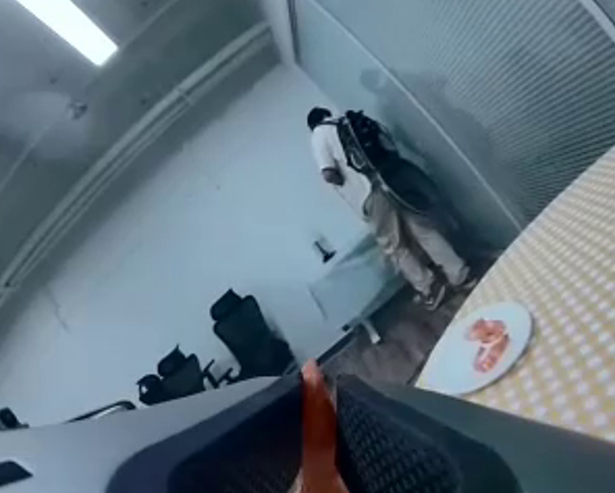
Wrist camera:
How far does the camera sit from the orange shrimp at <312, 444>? I'd estimate 0.10m.
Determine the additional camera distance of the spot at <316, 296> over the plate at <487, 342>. 2.06m farther.
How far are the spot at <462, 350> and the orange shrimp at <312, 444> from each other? It comes to 0.36m.
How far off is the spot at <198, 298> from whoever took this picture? About 3.00m.
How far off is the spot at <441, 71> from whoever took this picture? That's 1.23m.
